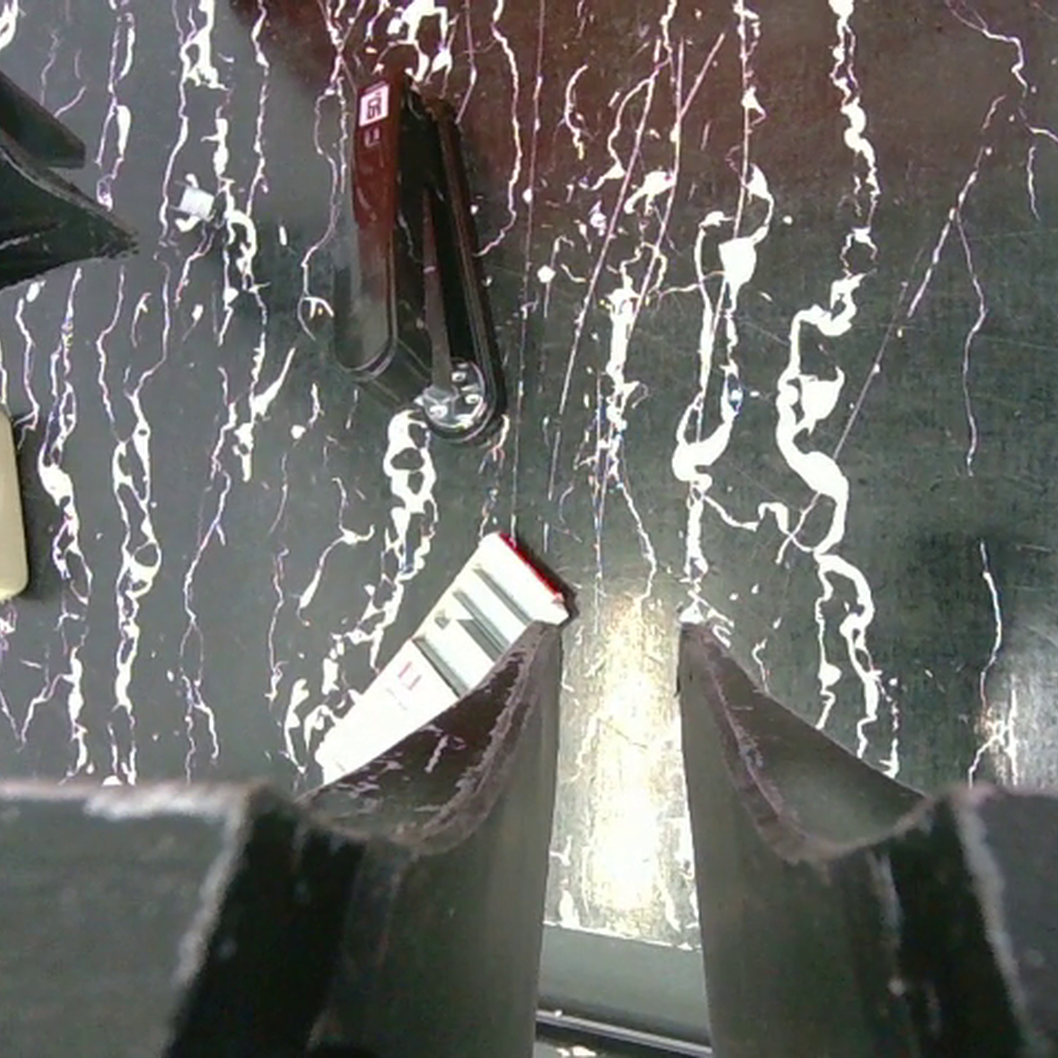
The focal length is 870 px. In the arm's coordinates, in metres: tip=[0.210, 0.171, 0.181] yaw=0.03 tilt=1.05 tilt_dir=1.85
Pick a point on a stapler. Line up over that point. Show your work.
Stapler: pixel (415, 342)
Spot straight below the gripper: (816, 647)
Gap right in the picture ≈ -0.124 m
Gap up in the picture ≈ 0.108 m
Picture right, in the arm's axes = (cos(yaw), sin(yaw)) = (cos(0.03), sin(0.03)) = (1.000, 0.030)
Picture up, in the arm's axes = (-sin(yaw), cos(yaw)) = (-0.030, 1.000)
Move = gap right × picture right + gap up × picture up = -0.124 × (1.000, 0.030) + 0.108 × (-0.030, 1.000) = (-0.127, 0.104) m
Goal = tip + move = (0.210, 0.171) + (-0.127, 0.104) = (0.083, 0.275) m
Distance to move = √((-0.127)² + 0.104²) = 0.164 m
Lined up already (within 0.02 m)? 0.164 ≥ 0.02, so no
